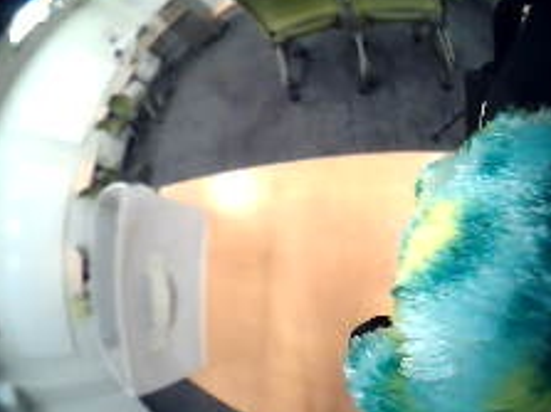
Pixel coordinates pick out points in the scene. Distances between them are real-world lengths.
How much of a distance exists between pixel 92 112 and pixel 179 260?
273.7cm

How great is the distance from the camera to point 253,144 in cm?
112.4

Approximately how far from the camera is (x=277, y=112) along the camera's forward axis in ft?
3.607

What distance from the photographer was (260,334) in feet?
0.825

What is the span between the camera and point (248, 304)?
10.49 inches

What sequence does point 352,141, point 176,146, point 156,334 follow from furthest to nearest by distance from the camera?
point 176,146, point 352,141, point 156,334

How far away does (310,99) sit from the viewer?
1022 millimetres

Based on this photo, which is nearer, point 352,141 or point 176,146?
point 352,141

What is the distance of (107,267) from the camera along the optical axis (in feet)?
0.948

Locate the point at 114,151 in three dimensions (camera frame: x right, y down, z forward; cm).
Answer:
(-196.1, -69.0, 181.2)

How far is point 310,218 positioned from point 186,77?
7.480 feet

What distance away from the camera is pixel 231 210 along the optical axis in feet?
0.995

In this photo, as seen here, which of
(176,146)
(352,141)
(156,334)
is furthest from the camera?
(176,146)

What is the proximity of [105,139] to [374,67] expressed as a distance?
9.041ft

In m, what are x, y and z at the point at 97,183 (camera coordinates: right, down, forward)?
(-1.778, -0.232, 1.422)

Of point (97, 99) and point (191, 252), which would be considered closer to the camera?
point (191, 252)

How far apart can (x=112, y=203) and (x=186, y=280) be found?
8.58 inches

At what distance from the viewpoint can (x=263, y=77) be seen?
4.011 feet

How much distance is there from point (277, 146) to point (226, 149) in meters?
0.381

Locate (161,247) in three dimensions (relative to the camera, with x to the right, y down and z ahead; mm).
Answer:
(-155, 59, 232)

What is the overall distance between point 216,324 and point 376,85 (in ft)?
3.972

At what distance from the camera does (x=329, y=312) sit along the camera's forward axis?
0.737 ft

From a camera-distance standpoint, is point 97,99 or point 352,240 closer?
point 352,240
